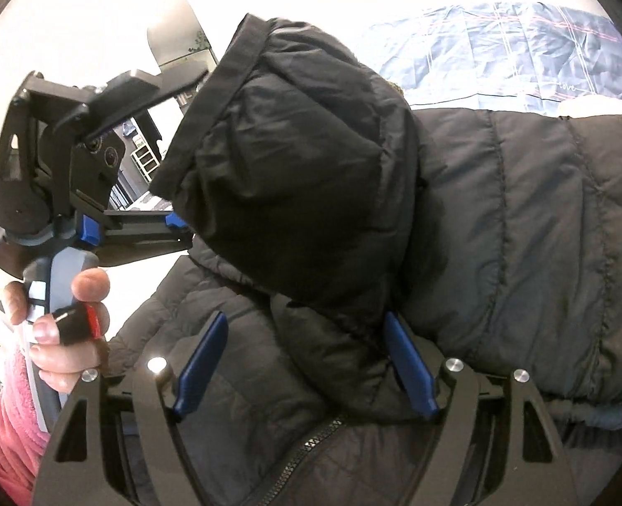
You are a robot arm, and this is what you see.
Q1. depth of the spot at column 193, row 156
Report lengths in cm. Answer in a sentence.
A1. Seen from the camera, the spot at column 193, row 156 lies at a depth of 8.0 centimetres.

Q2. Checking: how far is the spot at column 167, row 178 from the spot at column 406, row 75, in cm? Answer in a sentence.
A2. The estimated distance from the spot at column 406, row 75 to the spot at column 167, row 178 is 94.9 centimetres.

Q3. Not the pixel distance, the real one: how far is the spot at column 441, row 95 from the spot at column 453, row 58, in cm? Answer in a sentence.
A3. Going straight from the spot at column 441, row 95 to the spot at column 453, row 58 covers 16.6 centimetres.

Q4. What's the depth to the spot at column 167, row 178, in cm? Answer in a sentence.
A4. In camera coordinates, the spot at column 167, row 178 has a depth of 8.1 centimetres.

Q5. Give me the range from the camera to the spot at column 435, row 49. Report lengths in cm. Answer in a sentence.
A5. The depth of the spot at column 435, row 49 is 60.1 centimetres.

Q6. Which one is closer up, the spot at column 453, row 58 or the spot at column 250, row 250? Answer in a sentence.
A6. For the spot at column 453, row 58 versus the spot at column 250, row 250, closer to the camera is the spot at column 250, row 250.

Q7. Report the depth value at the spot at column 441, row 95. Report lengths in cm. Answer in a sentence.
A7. The depth of the spot at column 441, row 95 is 64.1 centimetres.

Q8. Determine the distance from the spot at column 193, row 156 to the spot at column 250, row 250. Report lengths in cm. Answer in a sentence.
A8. From the spot at column 193, row 156 to the spot at column 250, row 250 it is 4.3 centimetres.

